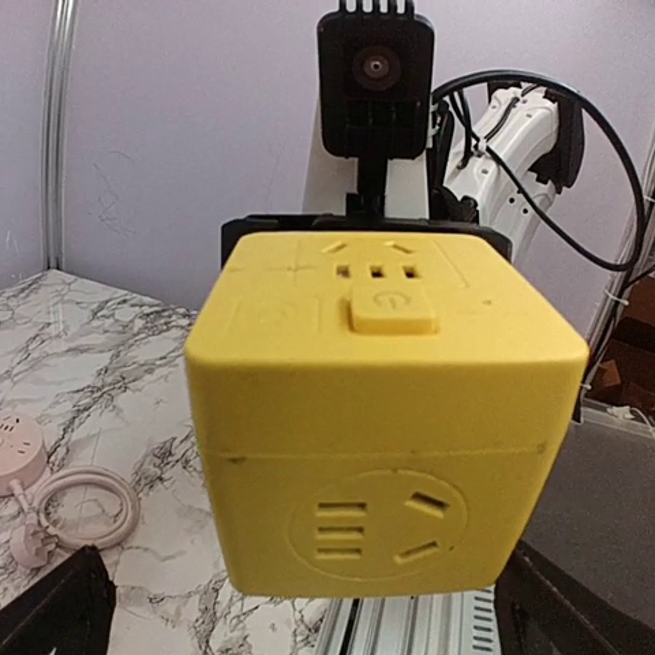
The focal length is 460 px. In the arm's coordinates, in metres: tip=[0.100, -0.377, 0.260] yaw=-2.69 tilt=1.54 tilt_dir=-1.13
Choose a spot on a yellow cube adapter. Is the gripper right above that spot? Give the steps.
Yellow cube adapter: at (385, 381)
Spot straight below the gripper: (302, 576)
Gap right in the image: about 0.001 m
Gap up in the image: about -0.008 m, ignoring height (the point only appears above the landing spot because of the viewpoint)
Image right, in the arm's axes = (cos(yaw), sin(yaw)) = (cos(-2.69), sin(-2.69)) = (-0.900, -0.436)
Image up, in the arm's axes = (-sin(yaw), cos(yaw)) = (0.436, -0.900)
Move = gap right * image right + gap up * image up = 0.001 * (-0.900, -0.436) + (-0.008) * (0.436, -0.900) = (-0.004, 0.007) m
Goal = tip + move = (0.100, -0.377) + (-0.004, 0.007) = (0.096, -0.370) m
Length of the move = sqrt((-0.004)^2 + 0.007^2) = 0.008 m
Lined up (within 0.02 m)? 0.008 < 0.02, so yes
